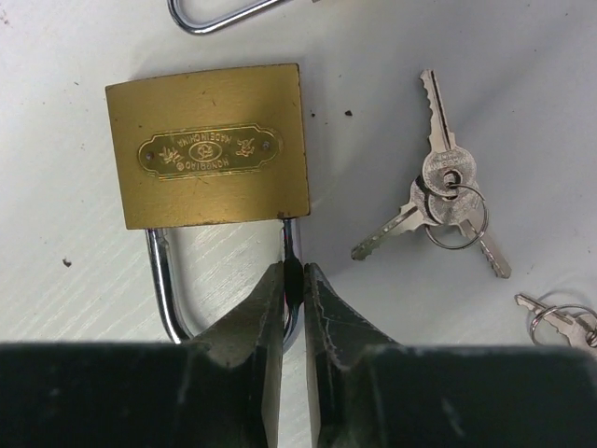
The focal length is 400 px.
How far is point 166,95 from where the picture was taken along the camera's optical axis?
5.14 inches

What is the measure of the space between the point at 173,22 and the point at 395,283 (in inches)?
4.89

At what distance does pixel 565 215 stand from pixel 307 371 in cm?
10.9

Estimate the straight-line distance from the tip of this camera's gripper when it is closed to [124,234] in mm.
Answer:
68

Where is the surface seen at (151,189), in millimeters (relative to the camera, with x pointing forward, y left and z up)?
(136, 50, 12)

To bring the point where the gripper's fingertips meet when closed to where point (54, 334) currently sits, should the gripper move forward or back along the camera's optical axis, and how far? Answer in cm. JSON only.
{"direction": "forward", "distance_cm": 1.9}

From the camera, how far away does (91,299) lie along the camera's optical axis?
0.164 m

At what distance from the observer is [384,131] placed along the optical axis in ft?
0.465

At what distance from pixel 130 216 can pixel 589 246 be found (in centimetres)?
16.1

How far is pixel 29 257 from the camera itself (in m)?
0.164

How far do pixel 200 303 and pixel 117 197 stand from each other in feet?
0.172

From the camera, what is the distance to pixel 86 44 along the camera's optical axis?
148 mm

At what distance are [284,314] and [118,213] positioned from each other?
0.249ft

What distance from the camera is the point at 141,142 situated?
0.134m

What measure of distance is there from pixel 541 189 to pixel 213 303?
0.128 metres

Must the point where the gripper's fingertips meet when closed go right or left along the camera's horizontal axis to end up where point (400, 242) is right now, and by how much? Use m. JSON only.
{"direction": "right", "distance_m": 0.039}

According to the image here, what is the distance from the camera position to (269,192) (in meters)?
0.134

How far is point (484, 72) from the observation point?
5.34 inches

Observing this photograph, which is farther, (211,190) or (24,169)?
(24,169)

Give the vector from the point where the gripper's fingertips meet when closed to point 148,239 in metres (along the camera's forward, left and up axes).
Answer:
(0.005, 0.055, 0.011)

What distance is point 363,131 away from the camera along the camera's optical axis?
0.143m

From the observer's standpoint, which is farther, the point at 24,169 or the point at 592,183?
the point at 24,169

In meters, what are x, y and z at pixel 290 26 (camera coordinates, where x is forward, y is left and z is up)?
(0.139, 0.003, 0.068)

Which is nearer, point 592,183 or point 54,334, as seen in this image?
point 592,183

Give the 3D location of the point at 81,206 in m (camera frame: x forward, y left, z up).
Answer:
(0.158, 0.085, 0.007)
